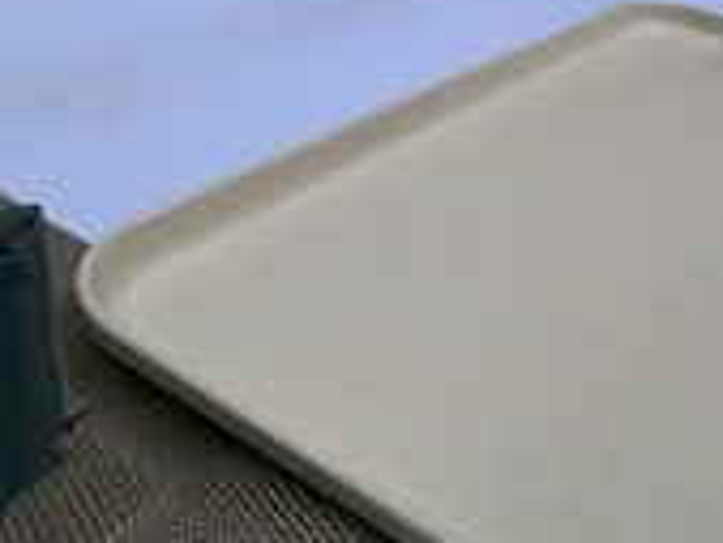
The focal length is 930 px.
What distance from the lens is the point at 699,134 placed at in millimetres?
364

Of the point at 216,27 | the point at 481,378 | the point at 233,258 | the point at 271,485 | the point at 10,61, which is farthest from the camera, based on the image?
the point at 216,27

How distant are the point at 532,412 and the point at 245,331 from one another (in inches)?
2.88

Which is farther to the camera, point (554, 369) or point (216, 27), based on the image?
point (216, 27)

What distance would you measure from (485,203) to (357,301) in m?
0.073

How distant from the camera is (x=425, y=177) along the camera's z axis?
314mm

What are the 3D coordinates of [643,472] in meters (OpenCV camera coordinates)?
(0.063, 0.044, 0.205)

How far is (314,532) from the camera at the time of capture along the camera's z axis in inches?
7.36

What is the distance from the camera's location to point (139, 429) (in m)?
0.210

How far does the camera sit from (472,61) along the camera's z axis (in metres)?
0.430

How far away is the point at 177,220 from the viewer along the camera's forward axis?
25.9 centimetres

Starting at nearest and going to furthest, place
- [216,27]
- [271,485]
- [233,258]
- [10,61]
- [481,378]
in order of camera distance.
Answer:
1. [271,485]
2. [481,378]
3. [233,258]
4. [10,61]
5. [216,27]

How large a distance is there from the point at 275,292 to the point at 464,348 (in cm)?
5.2

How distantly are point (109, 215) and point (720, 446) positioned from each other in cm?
18.8

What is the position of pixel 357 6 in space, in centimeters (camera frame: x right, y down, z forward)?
(-0.2, -14.1, 48.5)

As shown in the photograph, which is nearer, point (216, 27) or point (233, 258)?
point (233, 258)

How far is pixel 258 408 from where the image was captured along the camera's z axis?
0.213 metres

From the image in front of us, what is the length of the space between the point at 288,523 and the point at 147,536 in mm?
27

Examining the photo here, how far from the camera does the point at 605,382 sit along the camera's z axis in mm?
230

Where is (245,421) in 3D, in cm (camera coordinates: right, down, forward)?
(-2.3, 3.1, 19.6)

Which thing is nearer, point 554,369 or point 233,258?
point 554,369

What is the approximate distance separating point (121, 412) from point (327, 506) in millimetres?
54

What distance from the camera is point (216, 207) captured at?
26.9 centimetres
